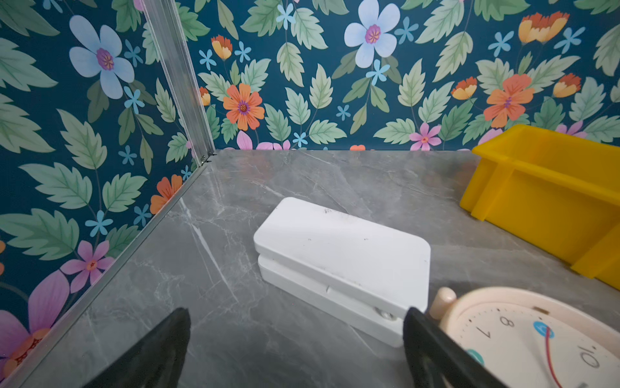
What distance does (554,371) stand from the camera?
0.13 meters

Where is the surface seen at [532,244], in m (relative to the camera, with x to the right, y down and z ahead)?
(0.262, 0.052, 0.242)

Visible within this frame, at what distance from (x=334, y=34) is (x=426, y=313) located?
412 mm

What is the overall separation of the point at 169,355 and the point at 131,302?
0.20m

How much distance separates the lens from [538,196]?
220 millimetres

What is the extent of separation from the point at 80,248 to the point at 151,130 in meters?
0.21

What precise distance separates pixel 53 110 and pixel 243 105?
0.29 metres

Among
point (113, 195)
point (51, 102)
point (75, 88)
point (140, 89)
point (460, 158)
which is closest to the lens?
point (51, 102)

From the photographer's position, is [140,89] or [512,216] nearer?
[512,216]

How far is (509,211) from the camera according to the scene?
246mm

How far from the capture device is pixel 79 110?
0.897 ft

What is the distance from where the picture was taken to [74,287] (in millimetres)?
277

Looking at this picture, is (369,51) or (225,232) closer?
(225,232)

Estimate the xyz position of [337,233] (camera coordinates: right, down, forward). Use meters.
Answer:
(0.035, 0.033, 0.197)

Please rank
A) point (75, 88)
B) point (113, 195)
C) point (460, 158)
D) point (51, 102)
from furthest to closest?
point (460, 158)
point (113, 195)
point (75, 88)
point (51, 102)

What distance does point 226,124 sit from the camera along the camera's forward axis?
498 millimetres

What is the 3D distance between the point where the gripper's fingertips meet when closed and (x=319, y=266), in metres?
0.08

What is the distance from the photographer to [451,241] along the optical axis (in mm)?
254

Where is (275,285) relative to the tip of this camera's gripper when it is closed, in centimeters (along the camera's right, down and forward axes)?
(-2.4, 3.6, 12.9)

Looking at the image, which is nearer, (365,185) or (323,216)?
(323,216)

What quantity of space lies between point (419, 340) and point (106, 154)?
0.41 metres

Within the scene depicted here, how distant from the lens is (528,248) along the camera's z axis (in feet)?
0.79

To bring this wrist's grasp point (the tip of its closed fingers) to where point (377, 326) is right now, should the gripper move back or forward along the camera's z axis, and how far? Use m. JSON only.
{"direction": "forward", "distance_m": 0.076}

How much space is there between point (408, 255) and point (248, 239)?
185mm

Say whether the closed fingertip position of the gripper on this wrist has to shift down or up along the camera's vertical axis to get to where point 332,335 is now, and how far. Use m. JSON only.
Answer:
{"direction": "down", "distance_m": 0.062}

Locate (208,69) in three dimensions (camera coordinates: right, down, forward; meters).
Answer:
(-0.184, -0.238, 0.438)

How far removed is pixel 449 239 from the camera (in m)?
0.26
